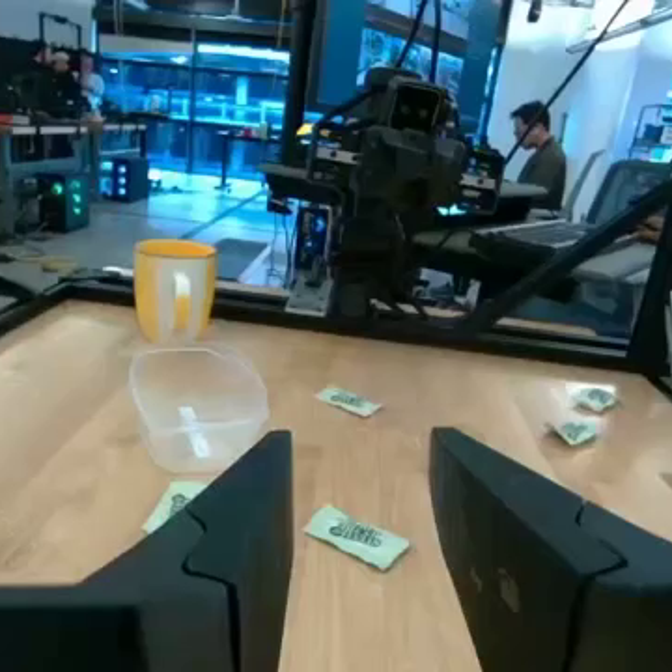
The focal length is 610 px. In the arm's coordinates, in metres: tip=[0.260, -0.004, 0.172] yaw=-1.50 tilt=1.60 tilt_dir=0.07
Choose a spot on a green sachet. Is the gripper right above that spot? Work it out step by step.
Green sachet: pixel (361, 540)
Going straight down, the gripper lands: below the picture
Gap right in the picture: about 0.046 m
Gap up in the picture: about 0.217 m
Picture right, in the arm's axes = (cos(yaw), sin(yaw)) = (cos(-1.50), sin(-1.50)) = (0.071, -0.997)
Picture up, in the arm's axes = (-sin(yaw), cos(yaw)) = (0.997, 0.071)
Move = gap right * picture right + gap up * picture up = 0.046 * (0.071, -0.997) + 0.217 * (0.997, 0.071) = (0.220, -0.030) m
Target = tip + move = (0.260, -0.004) + (0.220, -0.030) = (0.480, -0.034) m
Length of the move = sqrt(0.220^2 + (-0.030)^2) = 0.222 m
Lined up (within 0.02 m)? 0.222 >= 0.02, so no
